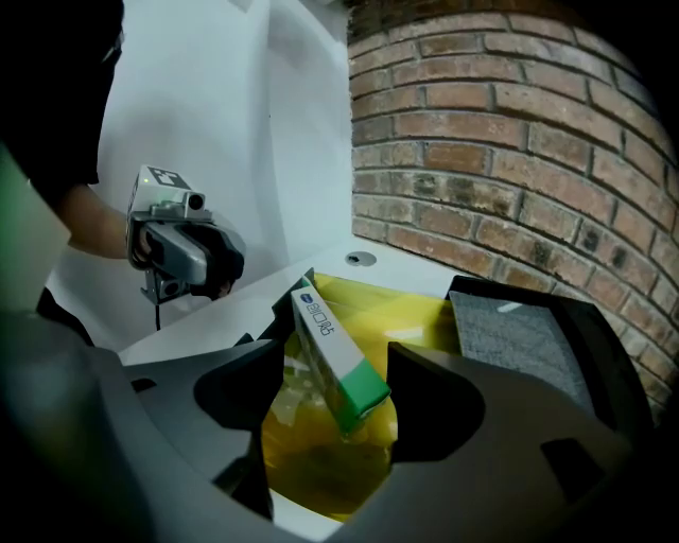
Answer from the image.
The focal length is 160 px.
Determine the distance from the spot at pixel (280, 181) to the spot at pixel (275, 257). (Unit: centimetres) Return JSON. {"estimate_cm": 15.6}
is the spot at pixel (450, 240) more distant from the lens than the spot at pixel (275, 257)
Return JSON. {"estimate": false}
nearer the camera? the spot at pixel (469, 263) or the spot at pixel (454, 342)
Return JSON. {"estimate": "spot at pixel (454, 342)"}
